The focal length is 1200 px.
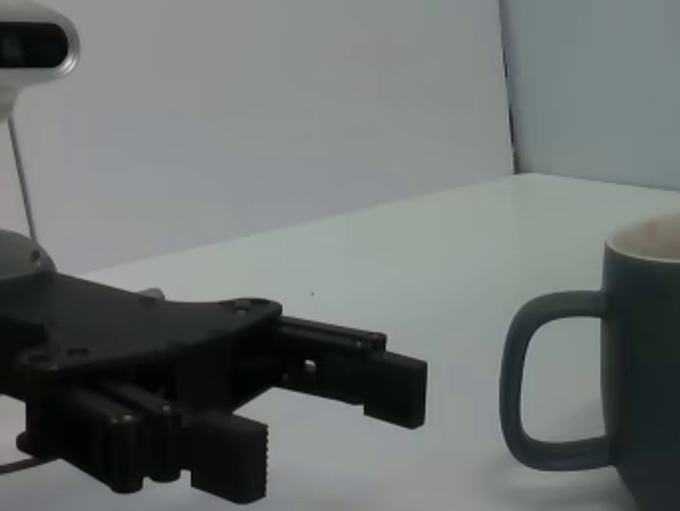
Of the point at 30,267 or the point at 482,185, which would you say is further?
the point at 482,185

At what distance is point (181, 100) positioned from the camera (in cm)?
83.9

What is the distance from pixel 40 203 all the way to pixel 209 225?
0.117 meters

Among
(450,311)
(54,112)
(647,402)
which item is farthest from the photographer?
(54,112)

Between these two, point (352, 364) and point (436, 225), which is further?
point (436, 225)

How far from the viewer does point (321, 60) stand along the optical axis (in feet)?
2.895

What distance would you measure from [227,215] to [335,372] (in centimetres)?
48.8

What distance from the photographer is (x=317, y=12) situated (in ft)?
2.868

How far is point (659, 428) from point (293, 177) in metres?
0.551

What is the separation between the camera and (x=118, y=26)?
81.0cm

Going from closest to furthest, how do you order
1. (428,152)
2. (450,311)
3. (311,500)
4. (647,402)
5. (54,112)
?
(647,402) < (311,500) < (450,311) < (54,112) < (428,152)

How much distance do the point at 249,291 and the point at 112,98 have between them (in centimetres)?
17.6

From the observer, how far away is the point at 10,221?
0.804m

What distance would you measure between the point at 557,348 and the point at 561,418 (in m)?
0.089

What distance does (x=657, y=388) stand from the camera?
0.362m

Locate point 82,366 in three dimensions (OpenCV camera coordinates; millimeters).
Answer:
(-69, 30, 336)

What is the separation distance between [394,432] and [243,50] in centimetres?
43.5

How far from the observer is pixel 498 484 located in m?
0.425

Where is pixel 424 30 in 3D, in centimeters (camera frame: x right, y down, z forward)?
(6.5, -17.3, 91.9)

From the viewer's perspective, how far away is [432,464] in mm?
451

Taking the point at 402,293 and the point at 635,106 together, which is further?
the point at 635,106

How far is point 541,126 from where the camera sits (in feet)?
3.092

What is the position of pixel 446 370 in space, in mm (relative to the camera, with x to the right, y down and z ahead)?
(49, 53, 550)
